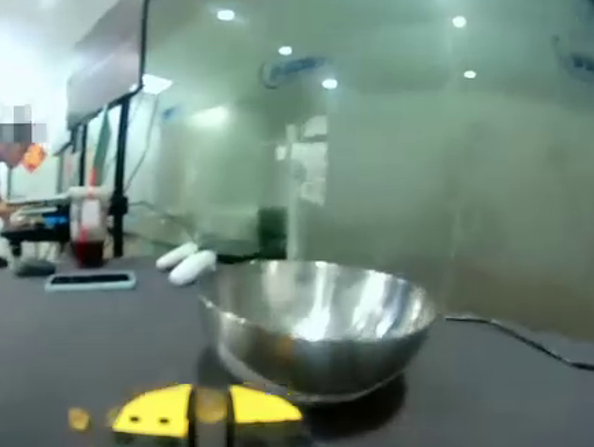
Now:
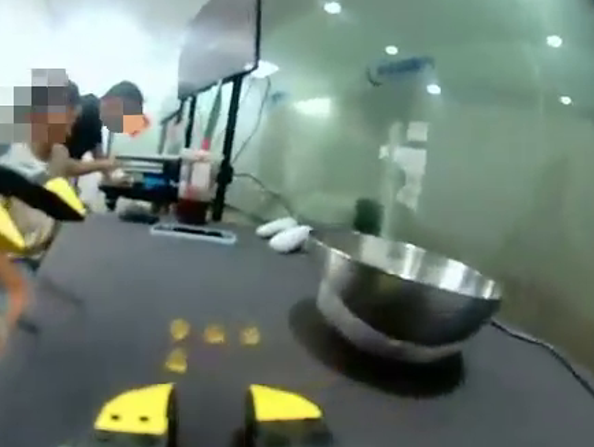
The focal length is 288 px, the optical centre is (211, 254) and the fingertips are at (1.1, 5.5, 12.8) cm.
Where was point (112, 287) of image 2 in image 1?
[20, 358]
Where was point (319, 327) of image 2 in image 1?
[228, 379]
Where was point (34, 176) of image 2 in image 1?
out of view
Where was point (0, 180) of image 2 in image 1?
out of view
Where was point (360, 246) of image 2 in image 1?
[262, 278]
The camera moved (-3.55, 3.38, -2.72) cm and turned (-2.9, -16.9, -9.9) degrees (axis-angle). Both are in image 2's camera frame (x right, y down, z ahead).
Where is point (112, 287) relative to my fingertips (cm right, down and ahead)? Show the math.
Match in image 1: (20, 358)
Lens distortion: too large to triangulate
Estimated depth: about 29.6 cm
Right of the camera: about -10.7 cm
Down from the camera: about 3.6 cm
Offset = (right, down, depth) - fingertips = (-10.7, 3.6, 29.6) - (1.1, 5.5, 12.8) = (-11.8, -1.9, 16.8) cm
Would closing now pinch that exact spot? no
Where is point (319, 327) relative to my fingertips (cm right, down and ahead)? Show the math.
Match in image 1: (228, 379)
Lens distortion: small
With the camera's turn undone = (228, 379) rotated by (2.9, 16.9, 9.9) degrees = (294, 376)
Shift in y = 376 - 327 = 49 px
Pixels from centre = 376 - 254 = 122 px
Depth = (focal length * move down - pixels from centre * move ahead) / shift = (288 * 3.38 - 122 * (-2.72)) / 49 = (973.44 - (-331.84)) / 49 = 1305.28 / 49 = 26.6 cm
Right of the camera: about 10.7 cm
Down from the camera: about 7.2 cm
Offset = (right, down, depth) - fingertips = (10.7, 7.2, 26.6) - (1.1, 5.5, 12.8) = (9.6, 1.7, 13.8) cm
Would closing now pinch that exact spot? no
